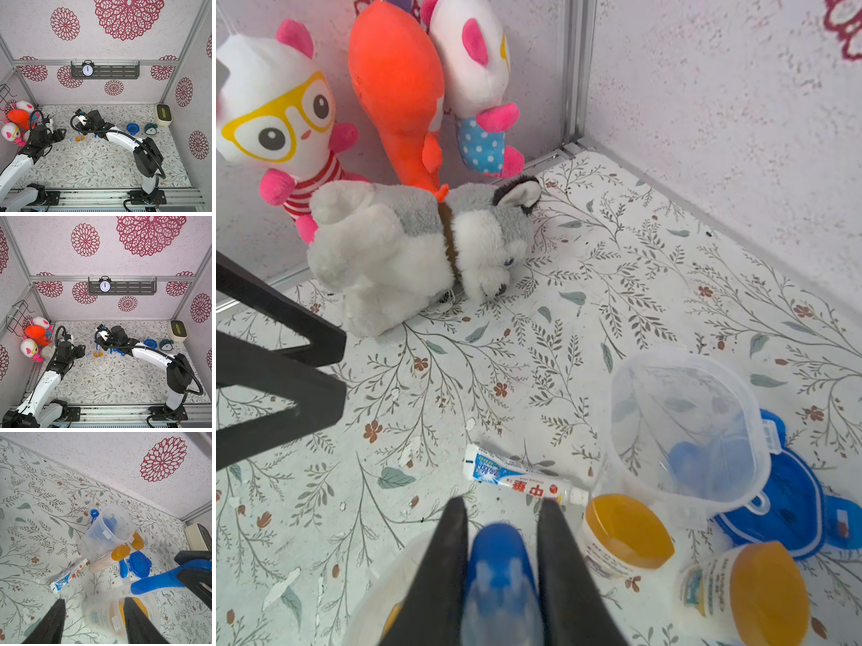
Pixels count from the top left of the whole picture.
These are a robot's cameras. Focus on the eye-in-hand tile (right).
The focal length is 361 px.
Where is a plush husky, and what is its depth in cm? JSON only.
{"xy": [416, 252], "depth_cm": 35.6}
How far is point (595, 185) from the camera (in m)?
0.53
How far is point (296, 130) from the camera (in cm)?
35.4
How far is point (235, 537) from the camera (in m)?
0.30
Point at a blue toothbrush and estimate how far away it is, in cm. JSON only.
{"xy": [499, 564], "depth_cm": 7.2}
